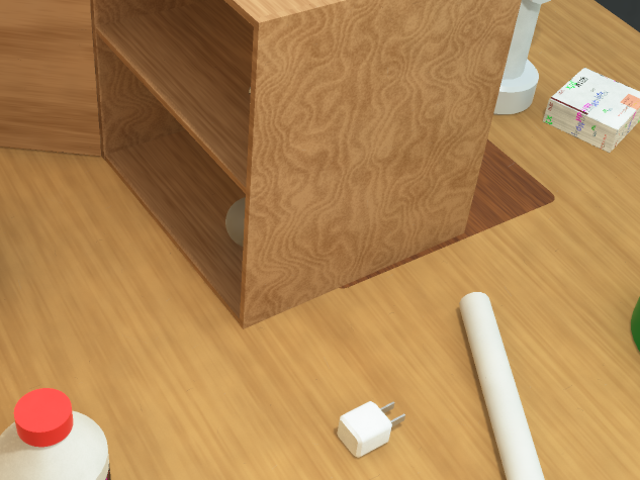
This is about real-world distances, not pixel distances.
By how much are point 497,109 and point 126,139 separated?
373 millimetres

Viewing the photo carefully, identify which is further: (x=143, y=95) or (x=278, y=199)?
(x=143, y=95)

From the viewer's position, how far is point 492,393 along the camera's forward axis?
0.73 meters

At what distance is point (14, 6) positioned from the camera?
82.0 cm

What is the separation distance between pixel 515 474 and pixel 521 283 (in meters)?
0.21

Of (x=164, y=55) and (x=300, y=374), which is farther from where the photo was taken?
(x=164, y=55)

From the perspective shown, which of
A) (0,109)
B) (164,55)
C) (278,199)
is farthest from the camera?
(0,109)

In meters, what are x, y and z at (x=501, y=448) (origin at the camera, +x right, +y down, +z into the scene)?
(0.127, 0.145, 0.698)

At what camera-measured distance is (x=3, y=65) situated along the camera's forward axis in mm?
858

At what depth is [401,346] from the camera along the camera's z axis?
783 mm

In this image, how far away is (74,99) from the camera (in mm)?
879

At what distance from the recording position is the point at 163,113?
92.7 cm

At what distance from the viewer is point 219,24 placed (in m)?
0.85

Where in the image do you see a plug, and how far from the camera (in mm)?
(366,427), 693 mm

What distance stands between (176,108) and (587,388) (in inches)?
14.89

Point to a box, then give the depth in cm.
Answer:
(596, 109), 100.1 cm

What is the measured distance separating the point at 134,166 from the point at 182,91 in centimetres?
15.7

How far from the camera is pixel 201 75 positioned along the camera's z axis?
0.79 m

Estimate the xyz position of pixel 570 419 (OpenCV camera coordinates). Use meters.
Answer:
(0.186, 0.134, 0.743)
